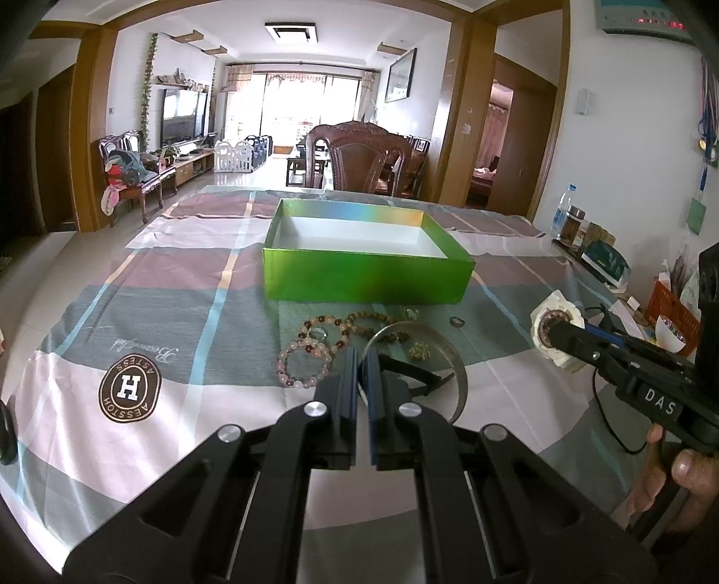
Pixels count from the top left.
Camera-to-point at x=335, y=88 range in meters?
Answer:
I'd estimate 4.74 m.
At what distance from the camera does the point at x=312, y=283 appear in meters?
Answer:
That's 0.33 m.
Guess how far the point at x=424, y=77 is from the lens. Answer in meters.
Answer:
Depth: 2.65 m.
